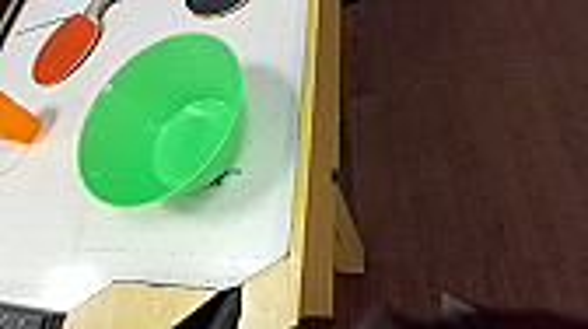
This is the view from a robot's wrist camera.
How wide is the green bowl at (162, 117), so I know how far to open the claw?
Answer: 17.7 centimeters.
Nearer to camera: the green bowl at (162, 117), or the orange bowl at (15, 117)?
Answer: The green bowl.
